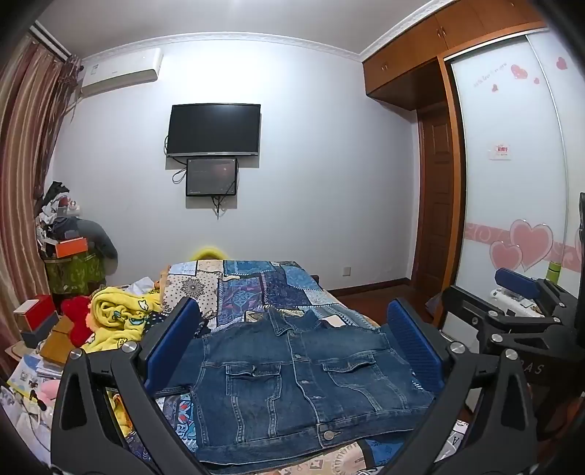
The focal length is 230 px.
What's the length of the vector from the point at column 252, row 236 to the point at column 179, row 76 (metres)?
about 1.57 meters
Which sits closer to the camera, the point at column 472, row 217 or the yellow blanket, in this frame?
the yellow blanket
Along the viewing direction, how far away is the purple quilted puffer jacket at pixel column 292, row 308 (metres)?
not visible
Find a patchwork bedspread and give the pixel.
column 263, row 285
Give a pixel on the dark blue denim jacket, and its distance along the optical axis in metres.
column 292, row 380, 0.42 meters
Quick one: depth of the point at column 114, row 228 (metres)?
about 1.45 meters
